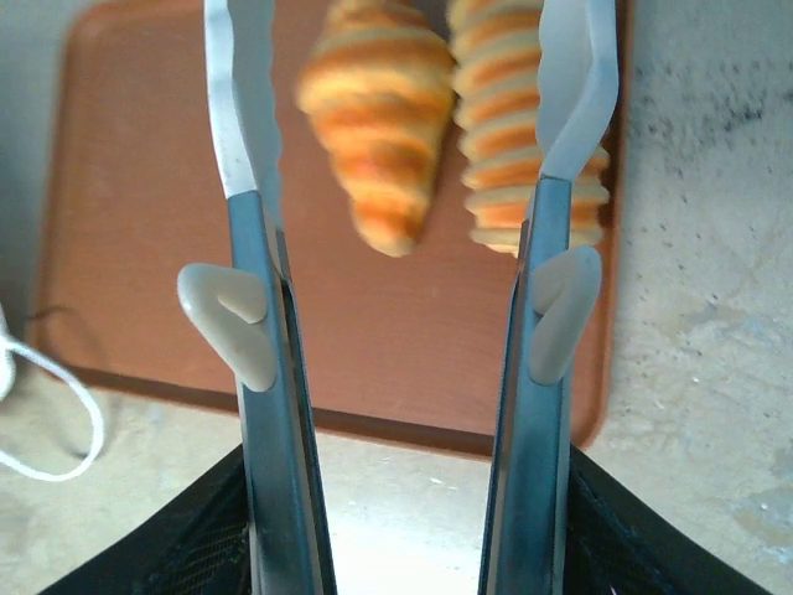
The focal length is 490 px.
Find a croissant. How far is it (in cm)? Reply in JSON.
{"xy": [376, 119], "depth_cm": 22.8}
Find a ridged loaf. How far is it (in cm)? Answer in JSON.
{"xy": [502, 136], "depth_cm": 20.9}
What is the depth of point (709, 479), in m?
0.213
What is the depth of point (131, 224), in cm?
32.9
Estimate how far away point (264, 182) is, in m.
0.099
